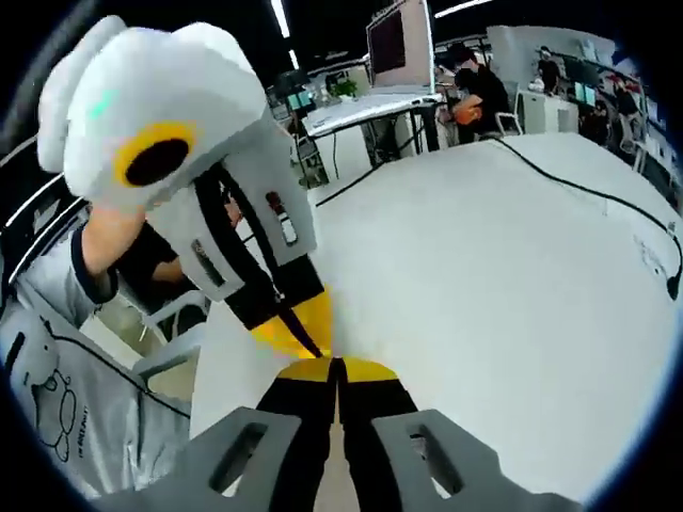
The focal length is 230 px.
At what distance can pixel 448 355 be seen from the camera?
134 millimetres

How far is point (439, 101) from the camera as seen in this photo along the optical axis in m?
0.300

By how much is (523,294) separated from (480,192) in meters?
0.171

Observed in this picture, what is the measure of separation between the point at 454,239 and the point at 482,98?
2.145 metres

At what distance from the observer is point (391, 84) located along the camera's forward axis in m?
0.414

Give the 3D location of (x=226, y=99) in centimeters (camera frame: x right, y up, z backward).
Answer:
(-3.3, 4.6, -4.8)

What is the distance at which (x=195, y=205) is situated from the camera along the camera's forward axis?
8.7 cm

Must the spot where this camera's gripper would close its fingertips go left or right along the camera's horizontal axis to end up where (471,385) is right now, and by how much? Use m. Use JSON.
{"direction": "right", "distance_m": 0.077}

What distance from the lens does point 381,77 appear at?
45.4 centimetres

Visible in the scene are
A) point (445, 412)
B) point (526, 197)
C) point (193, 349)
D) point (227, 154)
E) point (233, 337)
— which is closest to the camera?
point (227, 154)

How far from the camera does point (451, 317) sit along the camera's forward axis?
0.154 m

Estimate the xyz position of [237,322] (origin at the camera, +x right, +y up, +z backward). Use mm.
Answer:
(-103, -69, -206)

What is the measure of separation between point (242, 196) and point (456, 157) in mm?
405

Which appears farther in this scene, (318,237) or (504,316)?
(318,237)

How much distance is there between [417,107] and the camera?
0.315 metres

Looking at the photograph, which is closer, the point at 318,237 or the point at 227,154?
the point at 227,154

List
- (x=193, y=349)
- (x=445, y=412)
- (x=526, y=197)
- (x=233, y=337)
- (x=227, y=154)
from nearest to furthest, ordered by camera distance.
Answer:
(x=227, y=154), (x=445, y=412), (x=233, y=337), (x=526, y=197), (x=193, y=349)

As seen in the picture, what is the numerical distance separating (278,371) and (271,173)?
0.146m

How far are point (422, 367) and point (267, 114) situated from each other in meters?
0.170

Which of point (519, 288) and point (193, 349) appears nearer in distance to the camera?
point (519, 288)

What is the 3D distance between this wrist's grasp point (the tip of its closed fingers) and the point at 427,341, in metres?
0.058

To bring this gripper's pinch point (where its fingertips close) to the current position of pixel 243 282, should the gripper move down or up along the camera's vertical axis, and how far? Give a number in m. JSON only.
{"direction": "up", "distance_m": 0.042}

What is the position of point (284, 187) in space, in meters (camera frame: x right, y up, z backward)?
(-0.024, 0.030, -0.095)

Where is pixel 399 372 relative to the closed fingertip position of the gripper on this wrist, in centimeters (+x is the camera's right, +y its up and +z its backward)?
(3.1, -2.6, -0.9)

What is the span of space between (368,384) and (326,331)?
0.166ft

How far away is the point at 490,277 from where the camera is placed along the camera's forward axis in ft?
0.546

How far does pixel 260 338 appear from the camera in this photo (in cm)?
11.4
